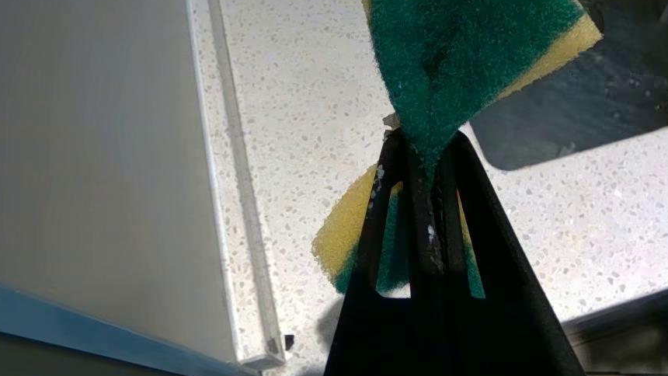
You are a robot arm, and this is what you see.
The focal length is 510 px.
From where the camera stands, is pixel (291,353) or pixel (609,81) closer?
Looking at pixel (291,353) and pixel (609,81), the camera sits closer to pixel (291,353).

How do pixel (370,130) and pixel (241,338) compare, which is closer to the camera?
From the camera's viewpoint, the closer of pixel (370,130) and pixel (241,338) is pixel (241,338).

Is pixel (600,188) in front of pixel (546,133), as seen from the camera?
yes

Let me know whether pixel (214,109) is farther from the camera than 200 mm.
yes

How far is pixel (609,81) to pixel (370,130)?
The straight-line distance between pixel (609,81) and pixel (370,130) is 432 mm.

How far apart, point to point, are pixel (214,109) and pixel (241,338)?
distance from pixel (214,109) to pixel (241,338) is roughly 151 mm

